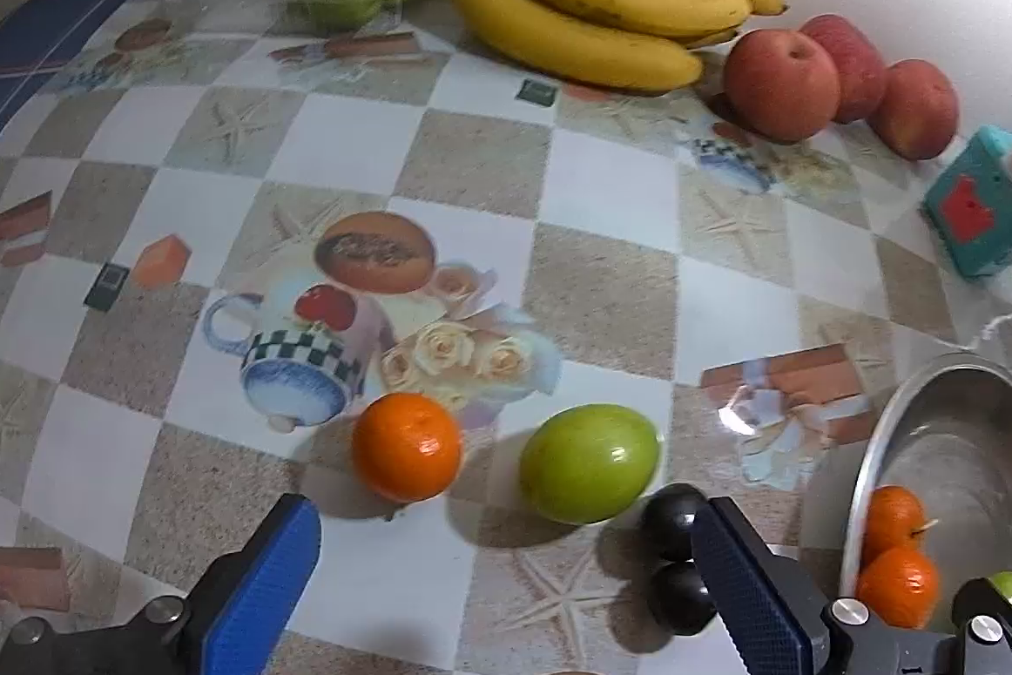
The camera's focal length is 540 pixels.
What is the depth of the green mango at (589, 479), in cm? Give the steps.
True size ≈ 3.9 cm
Endpoints: (589, 404), (589, 523)
Apparent size = 523 - 404 = 119 px
Distance from the camera = focal length * true size / apparent size = 540 * 3.9 / 119 = 17.7 cm
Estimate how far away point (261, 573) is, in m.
0.08
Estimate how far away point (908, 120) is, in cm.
27.9
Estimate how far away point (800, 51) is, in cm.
24.4
